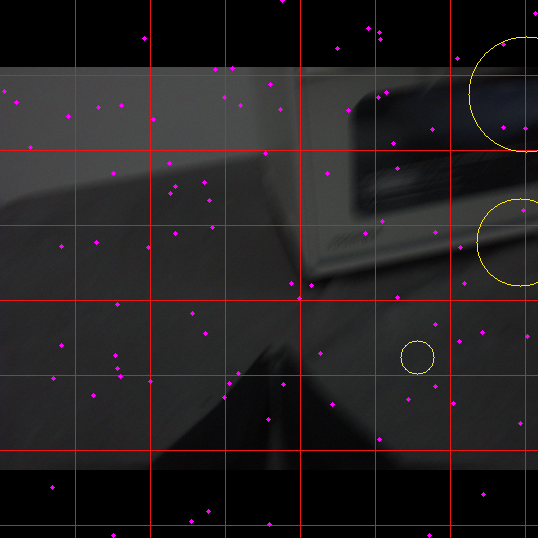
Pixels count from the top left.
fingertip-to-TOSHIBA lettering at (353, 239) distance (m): 0.19
